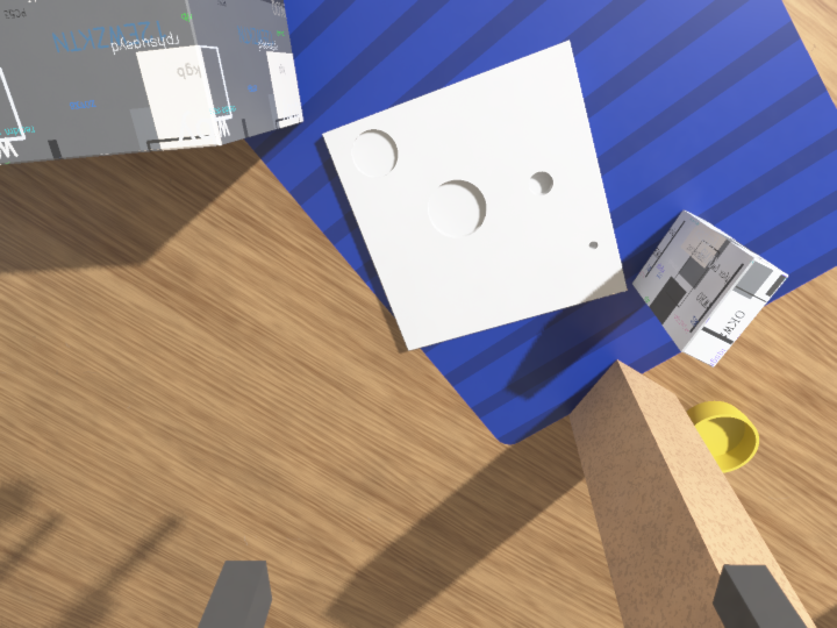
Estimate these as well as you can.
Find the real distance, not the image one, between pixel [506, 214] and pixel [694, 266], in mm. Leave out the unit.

114

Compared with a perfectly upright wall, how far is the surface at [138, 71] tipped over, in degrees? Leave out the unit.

90

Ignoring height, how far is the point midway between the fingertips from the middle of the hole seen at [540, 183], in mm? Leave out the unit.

39

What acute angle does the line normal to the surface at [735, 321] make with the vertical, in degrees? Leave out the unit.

0

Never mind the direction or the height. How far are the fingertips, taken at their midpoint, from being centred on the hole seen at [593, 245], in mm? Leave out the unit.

75

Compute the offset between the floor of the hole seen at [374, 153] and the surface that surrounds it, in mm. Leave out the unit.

4

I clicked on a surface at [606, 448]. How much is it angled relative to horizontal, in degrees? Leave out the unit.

90

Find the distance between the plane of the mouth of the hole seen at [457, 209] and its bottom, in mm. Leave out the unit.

6

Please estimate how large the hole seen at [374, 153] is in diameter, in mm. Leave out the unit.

29

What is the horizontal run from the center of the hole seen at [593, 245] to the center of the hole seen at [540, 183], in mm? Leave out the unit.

53

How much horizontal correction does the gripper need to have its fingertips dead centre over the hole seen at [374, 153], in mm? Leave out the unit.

75

